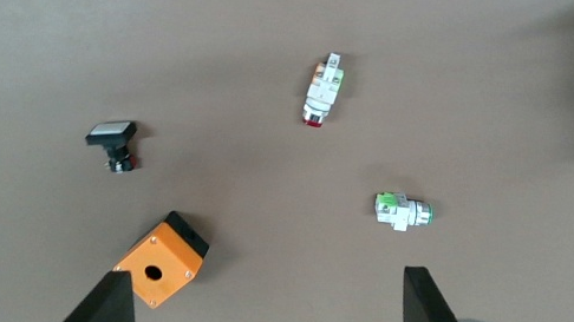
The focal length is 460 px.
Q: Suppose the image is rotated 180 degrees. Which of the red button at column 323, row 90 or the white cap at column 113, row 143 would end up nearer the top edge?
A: The white cap
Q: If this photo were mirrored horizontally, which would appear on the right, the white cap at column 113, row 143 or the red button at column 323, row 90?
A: The white cap
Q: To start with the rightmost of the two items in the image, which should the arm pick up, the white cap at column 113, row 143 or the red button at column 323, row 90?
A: The red button
